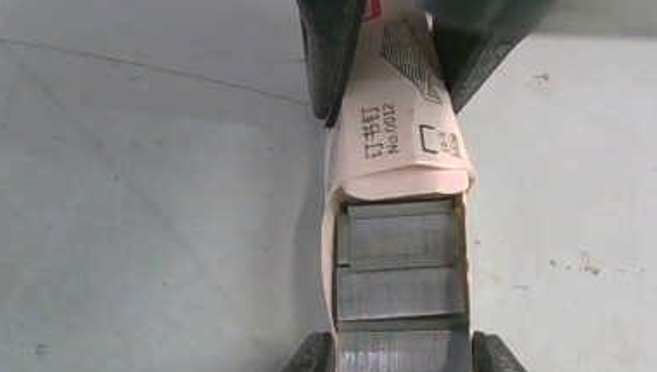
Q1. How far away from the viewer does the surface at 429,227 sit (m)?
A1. Around 0.154 m.

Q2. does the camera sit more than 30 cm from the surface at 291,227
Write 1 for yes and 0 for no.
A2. 0

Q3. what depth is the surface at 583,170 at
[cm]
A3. It's about 18.5 cm away.

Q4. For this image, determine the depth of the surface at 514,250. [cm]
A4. About 17.0 cm from the camera.

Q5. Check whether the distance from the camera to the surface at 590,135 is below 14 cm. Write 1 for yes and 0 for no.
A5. 0

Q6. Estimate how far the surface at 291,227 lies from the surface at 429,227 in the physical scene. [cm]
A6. 3.4 cm or so.

